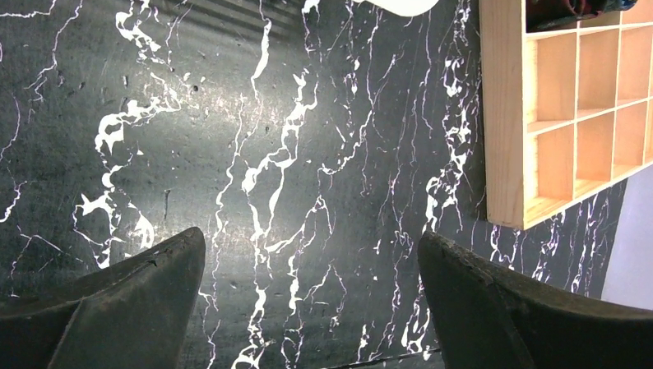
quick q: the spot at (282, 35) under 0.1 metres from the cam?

no

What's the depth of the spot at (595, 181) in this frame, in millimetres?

roughly 542 millimetres

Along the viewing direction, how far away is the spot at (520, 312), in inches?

roughly 3.0 inches

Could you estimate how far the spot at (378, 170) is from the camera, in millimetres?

roughly 365 millimetres

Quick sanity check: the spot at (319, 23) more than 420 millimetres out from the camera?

no

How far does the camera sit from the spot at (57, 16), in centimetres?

roughly 21.5 centimetres

